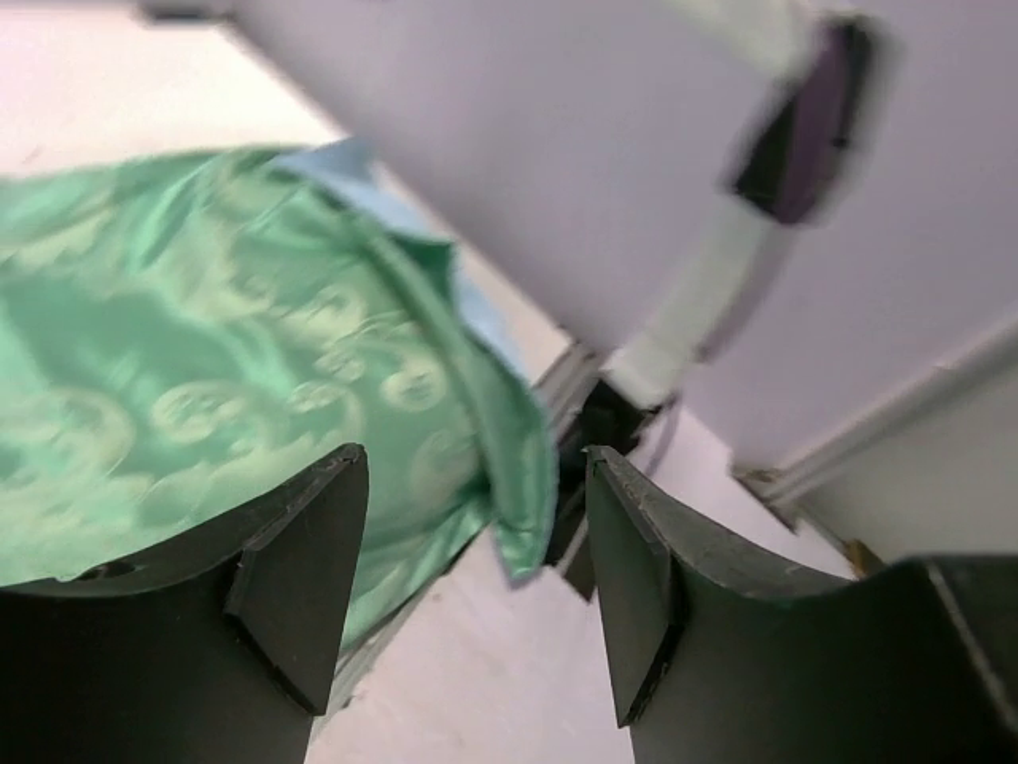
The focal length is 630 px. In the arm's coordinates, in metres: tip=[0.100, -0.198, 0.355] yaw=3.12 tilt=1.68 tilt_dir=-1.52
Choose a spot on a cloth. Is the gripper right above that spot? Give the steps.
Cloth: at (213, 325)
Spot straight below the gripper: (214, 742)
Gap right in the picture ≈ -0.087 m
Gap up in the picture ≈ 0.248 m
Picture right, in the arm's axes = (cos(yaw), sin(yaw)) = (cos(3.12), sin(3.12)) = (-1.000, 0.022)
Picture up, in the arm's axes = (-sin(yaw), cos(yaw)) = (-0.022, -1.000)
Move = gap right × picture right + gap up × picture up = -0.087 × (-1.000, 0.022) + 0.248 × (-0.022, -1.000) = (0.082, -0.250) m
New position = tip + move = (0.100, -0.198) + (0.082, -0.250) = (0.182, -0.448) m
Length of the move = √(0.082² + (-0.250)²) = 0.263 m
Lined up (within 0.02 m)? 0.263 ≥ 0.02, so no
